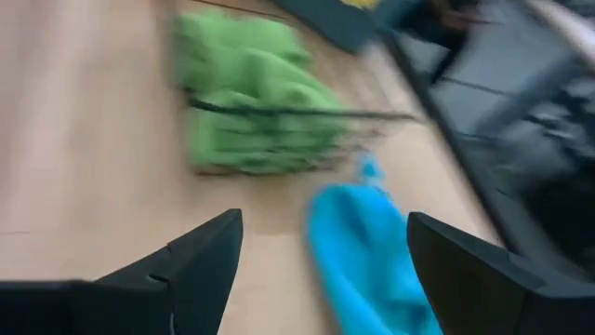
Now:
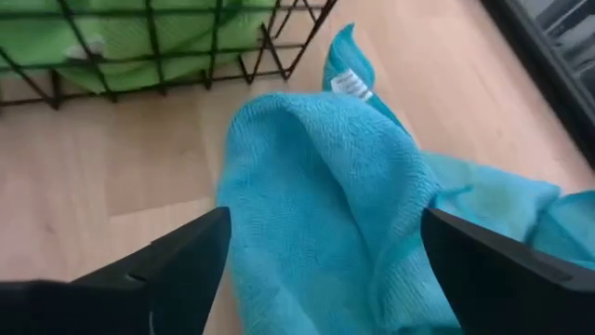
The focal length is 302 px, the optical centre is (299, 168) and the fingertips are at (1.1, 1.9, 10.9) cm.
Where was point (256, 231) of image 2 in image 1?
[330, 251]
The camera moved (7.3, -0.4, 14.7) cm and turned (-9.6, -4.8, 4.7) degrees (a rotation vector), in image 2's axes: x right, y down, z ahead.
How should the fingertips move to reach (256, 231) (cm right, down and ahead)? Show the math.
Match in image 1: (330, 251)
Lens distortion: small
Without the rotation = (330, 251) rotated by (9.6, 4.8, -4.7) degrees = (359, 195)
Disparity in x = 359 − 256 = 103 px
Pixels from centre = 359 − 299 = 60 px
Depth = (focal length × move right − pixels from centre × move ahead) ÷ disparity = (302 × 7.3 − 60 × 14.7) ÷ 103 = (2204.6 − 882) ÷ 103 = 1322.6 ÷ 103 = 12.8 cm
Right of the camera = (x − centre x) × depth ÷ focal length = (256 − 299) × 12.8 ÷ 302 = -1.8 cm
Down from the camera = (y − centre y) × depth ÷ focal length = (231 − 168) × 12.8 ÷ 302 = 2.7 cm
From the fingertips = (right, down, depth) − fingertips = (-1.8, 2.7, 12.8) − (1.1, 1.9, 10.9) = (-2.9, 0.8, 1.9) cm
Between the fingers? maybe
